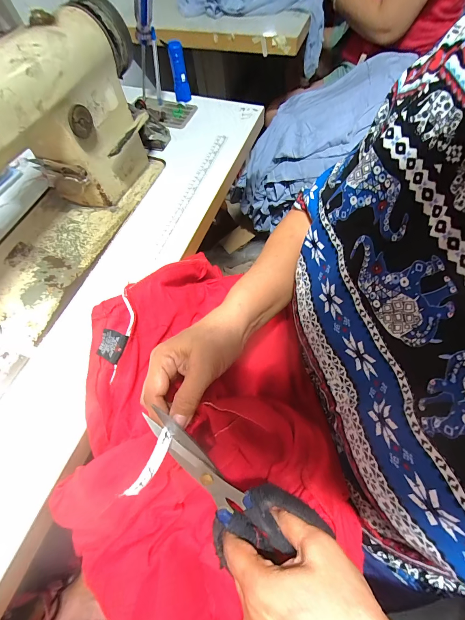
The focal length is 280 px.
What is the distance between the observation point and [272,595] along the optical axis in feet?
0.59

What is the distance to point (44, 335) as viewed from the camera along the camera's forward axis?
0.38 metres

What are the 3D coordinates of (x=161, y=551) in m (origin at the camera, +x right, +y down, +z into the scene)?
(-0.067, 0.226, 0.267)

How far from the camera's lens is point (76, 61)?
0.35m

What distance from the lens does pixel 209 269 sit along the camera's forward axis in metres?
0.50

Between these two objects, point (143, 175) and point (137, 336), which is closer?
point (137, 336)

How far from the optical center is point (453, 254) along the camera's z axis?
7.54 inches

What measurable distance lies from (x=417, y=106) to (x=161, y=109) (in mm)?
577

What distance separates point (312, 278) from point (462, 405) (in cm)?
15.4

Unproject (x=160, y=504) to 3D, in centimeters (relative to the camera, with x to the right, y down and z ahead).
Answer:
(-7.2, 19.3, 28.3)

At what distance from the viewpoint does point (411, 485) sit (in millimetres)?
189

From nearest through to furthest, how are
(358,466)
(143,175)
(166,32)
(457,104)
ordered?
(457,104), (358,466), (143,175), (166,32)

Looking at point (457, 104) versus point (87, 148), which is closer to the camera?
point (457, 104)

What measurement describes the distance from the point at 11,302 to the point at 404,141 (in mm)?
494

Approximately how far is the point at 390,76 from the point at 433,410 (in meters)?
0.82

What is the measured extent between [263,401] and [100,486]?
179 mm

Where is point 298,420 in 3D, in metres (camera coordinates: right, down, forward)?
(0.065, 0.109, 0.280)

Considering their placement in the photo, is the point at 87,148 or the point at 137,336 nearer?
the point at 137,336

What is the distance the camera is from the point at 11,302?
404 millimetres

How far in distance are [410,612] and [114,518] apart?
0.36 m

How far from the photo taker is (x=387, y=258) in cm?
22.6

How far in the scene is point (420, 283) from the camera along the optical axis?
0.21 m

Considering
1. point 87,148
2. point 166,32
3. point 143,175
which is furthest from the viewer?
point 166,32
